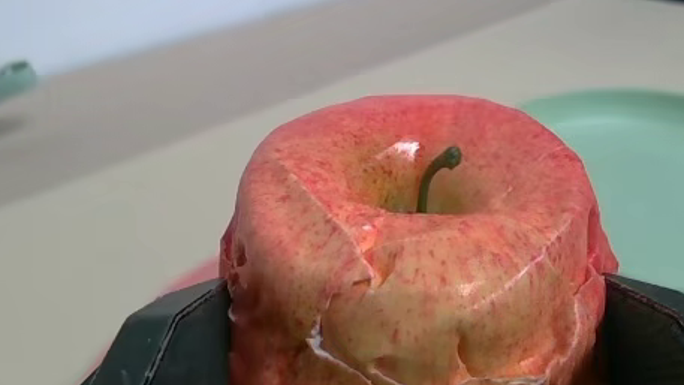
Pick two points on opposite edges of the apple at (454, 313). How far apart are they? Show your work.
True size: about 5.7 cm
Opposite edges: (231, 306), (602, 318)
Size in the image = sqrt((602 - 231)^2 + (318 - 306)^2) = 371 px
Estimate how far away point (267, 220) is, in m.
0.09
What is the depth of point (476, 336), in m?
0.07
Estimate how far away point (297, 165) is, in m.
0.10
